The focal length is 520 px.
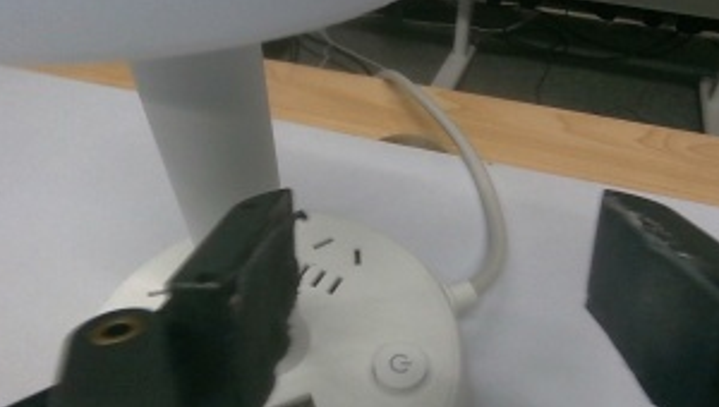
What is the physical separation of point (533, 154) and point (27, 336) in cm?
26.3

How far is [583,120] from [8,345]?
0.323 meters

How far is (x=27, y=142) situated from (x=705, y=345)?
318 millimetres

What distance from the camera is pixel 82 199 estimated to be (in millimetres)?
252

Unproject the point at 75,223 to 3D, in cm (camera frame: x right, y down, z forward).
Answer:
(-12.6, 0.9, 24.1)

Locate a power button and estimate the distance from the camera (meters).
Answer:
(401, 367), 0.149 meters

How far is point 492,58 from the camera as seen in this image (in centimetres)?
166.3

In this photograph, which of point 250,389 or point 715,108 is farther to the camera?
point 715,108

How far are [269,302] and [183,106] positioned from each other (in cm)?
3.9

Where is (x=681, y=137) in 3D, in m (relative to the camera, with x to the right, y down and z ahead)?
(0.205, -0.042, 0.316)

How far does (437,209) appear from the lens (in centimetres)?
24.4

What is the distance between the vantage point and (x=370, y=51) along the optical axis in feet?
5.443

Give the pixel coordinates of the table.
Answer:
(461, 314)

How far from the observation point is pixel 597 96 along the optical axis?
59.58 inches

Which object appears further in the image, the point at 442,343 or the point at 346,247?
the point at 346,247

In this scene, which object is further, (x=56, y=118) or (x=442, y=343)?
(x=56, y=118)

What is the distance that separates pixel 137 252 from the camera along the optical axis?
227 mm

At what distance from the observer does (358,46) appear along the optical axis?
1.691m

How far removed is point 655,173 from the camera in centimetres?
29.1
